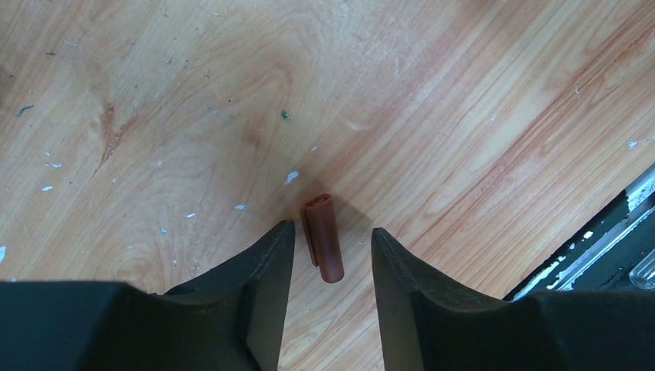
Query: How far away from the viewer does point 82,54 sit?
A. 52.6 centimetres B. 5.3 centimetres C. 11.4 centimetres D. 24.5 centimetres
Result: C.
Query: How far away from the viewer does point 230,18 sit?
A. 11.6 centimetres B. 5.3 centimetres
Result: A.
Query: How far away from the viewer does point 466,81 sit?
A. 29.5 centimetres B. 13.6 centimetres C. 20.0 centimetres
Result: B.
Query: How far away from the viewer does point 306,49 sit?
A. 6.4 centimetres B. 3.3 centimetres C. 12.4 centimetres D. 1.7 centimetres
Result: C.
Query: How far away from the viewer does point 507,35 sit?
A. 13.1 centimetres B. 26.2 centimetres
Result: A.
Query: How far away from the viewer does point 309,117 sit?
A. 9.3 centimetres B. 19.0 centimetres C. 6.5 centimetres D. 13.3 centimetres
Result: D.
